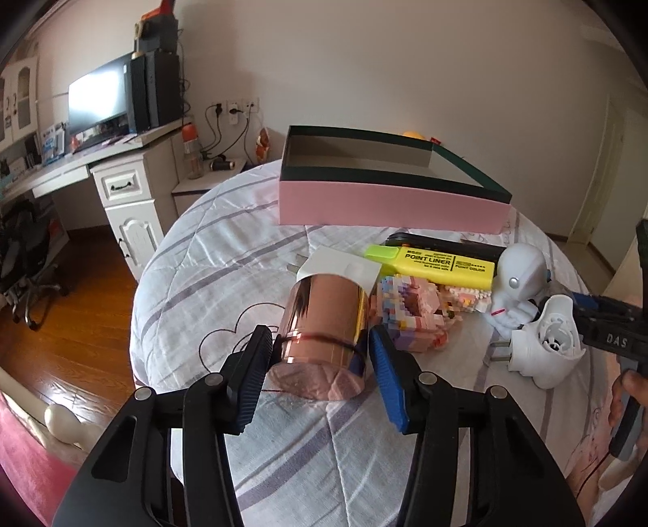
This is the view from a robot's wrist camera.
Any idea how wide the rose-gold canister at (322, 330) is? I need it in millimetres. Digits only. 37
